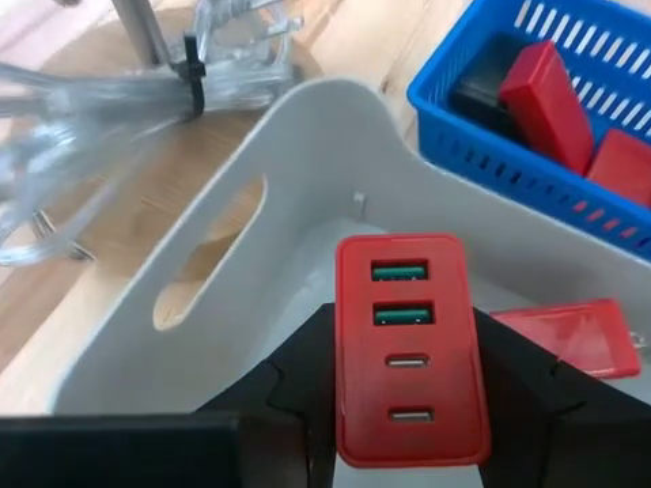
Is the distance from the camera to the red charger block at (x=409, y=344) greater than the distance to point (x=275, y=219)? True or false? false
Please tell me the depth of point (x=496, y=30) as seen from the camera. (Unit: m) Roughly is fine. It's about 0.23 m away.
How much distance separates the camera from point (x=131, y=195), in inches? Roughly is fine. Looks like 7 in.
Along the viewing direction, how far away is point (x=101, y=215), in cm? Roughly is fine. Point (x=101, y=215) sits about 16 cm away.
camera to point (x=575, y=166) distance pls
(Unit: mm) 205 mm from the camera.
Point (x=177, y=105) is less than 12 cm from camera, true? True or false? false
